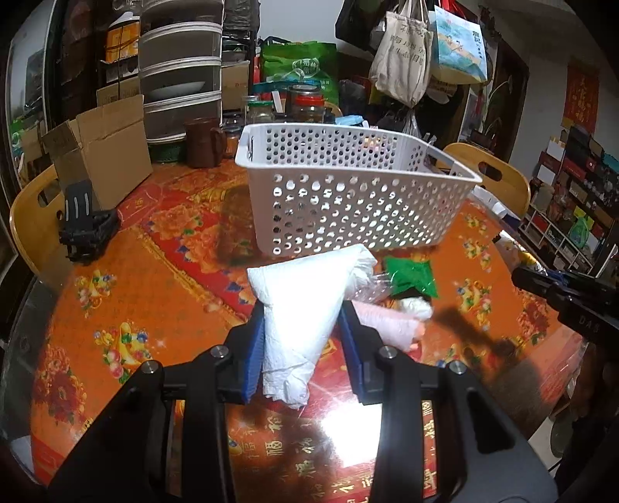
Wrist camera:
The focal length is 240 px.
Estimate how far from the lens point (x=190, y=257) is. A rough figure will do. Around 11 inches.
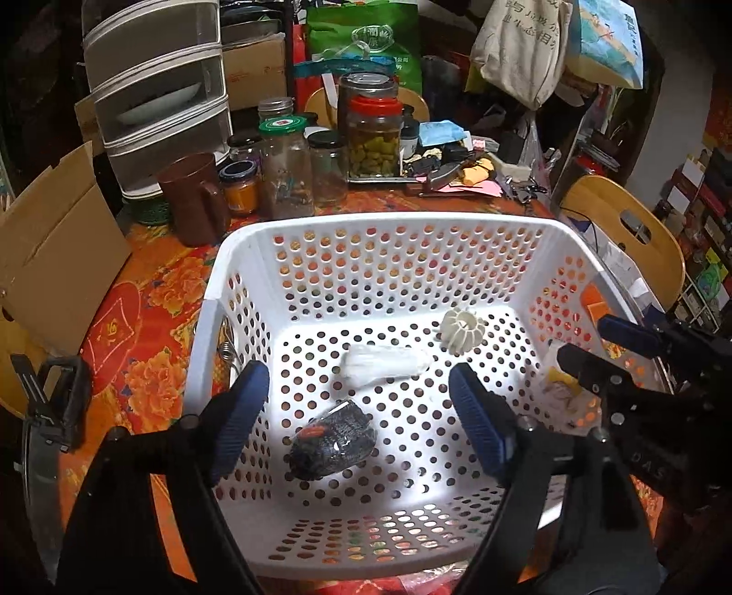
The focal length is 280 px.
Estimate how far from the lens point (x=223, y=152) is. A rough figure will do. Around 15 inches.
